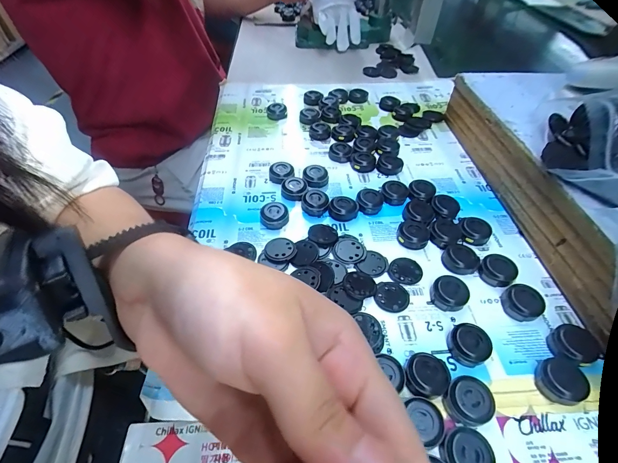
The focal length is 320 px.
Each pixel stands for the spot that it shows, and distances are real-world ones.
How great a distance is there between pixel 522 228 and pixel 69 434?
427mm

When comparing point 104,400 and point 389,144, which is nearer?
point 104,400

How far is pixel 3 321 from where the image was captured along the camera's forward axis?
0.103 meters

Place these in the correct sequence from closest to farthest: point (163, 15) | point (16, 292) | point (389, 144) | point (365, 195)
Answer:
point (16, 292) → point (365, 195) → point (389, 144) → point (163, 15)

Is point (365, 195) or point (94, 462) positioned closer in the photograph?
point (94, 462)

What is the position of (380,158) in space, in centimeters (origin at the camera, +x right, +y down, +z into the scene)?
(8.9, -9.0, 39.2)

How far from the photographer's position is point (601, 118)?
24.8 cm

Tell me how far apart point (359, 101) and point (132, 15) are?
371 millimetres

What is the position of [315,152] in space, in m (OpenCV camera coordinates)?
(0.008, -0.105, 0.421)

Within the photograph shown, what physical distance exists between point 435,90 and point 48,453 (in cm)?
63.0

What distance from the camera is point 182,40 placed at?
1.725 feet

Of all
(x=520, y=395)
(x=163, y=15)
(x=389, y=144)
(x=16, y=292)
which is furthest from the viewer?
(x=163, y=15)

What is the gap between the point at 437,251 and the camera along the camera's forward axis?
1.025ft

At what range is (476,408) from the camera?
0.209 meters

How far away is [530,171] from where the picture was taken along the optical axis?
304 mm

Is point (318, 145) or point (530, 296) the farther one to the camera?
point (318, 145)

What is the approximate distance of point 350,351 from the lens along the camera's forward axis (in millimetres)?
104

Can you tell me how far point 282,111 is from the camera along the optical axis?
0.472 meters

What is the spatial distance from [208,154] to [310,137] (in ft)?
0.456

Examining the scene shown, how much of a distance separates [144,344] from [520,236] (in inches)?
13.70

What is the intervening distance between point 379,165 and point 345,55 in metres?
0.361

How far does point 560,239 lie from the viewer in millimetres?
278

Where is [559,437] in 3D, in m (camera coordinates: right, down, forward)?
(0.164, 0.135, 0.208)
